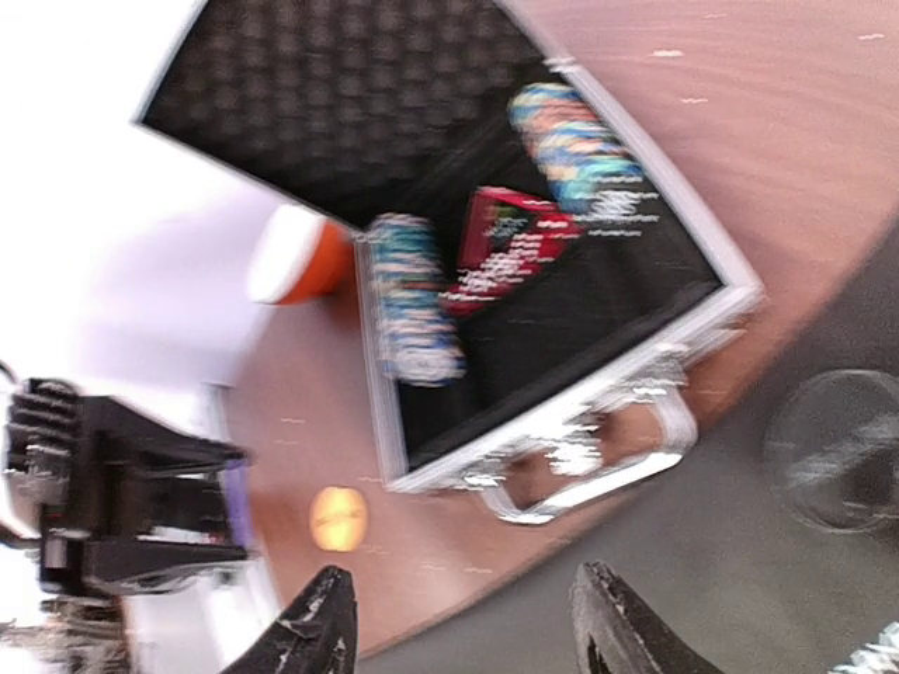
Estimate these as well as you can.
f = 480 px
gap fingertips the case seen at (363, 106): 29.2 centimeters
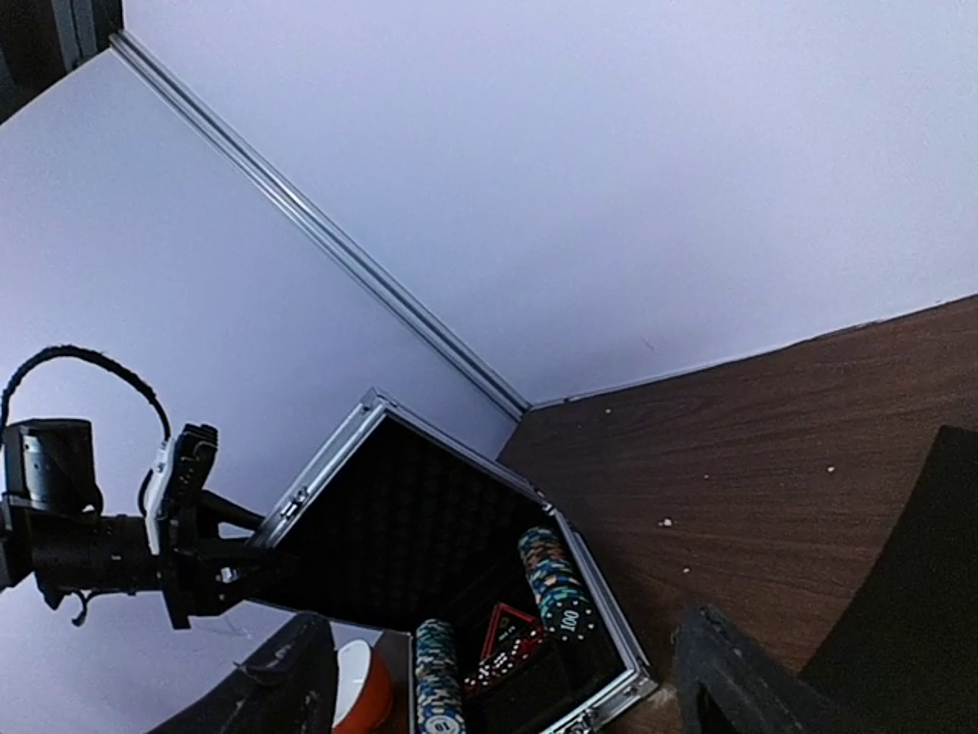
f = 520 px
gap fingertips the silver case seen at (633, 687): 23.9 centimeters
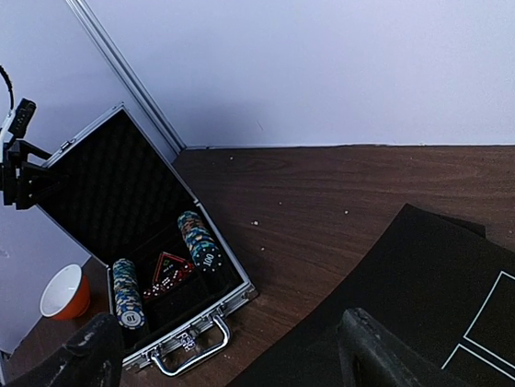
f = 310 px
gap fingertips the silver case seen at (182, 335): 28.4 centimeters
